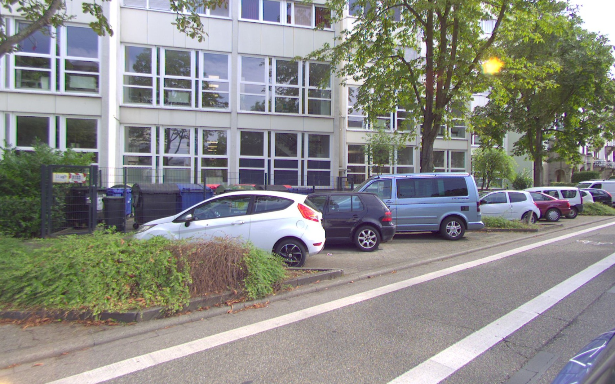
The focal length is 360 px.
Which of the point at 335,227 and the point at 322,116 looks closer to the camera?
the point at 335,227

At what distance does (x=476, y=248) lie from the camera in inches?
354

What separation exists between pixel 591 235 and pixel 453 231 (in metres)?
5.04

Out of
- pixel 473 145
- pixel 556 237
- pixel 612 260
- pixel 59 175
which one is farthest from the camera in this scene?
pixel 473 145

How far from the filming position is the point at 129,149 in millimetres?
17380

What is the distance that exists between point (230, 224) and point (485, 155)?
28.3 m

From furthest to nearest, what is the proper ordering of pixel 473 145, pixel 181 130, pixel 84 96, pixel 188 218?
1. pixel 473 145
2. pixel 181 130
3. pixel 84 96
4. pixel 188 218

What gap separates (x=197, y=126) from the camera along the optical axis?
1742 cm

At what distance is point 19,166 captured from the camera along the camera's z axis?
375 inches

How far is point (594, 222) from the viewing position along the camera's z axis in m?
16.3

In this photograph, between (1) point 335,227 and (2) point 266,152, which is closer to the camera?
(1) point 335,227

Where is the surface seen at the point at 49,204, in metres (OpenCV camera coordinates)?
(-6.77, 0.31, 9.16)

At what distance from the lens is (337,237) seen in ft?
28.9

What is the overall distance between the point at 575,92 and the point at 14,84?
90.6 feet

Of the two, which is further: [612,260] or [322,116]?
[322,116]

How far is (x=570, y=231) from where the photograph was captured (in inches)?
509

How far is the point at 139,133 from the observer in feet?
68.1

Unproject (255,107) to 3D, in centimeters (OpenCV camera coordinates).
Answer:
(-332, -517, 2257)

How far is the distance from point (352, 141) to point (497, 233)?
13.3 m

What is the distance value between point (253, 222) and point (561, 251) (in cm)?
729

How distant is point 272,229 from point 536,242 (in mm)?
7809

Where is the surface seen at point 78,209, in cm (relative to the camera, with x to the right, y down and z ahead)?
(-728, 52, 1114)

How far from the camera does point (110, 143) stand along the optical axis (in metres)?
15.0
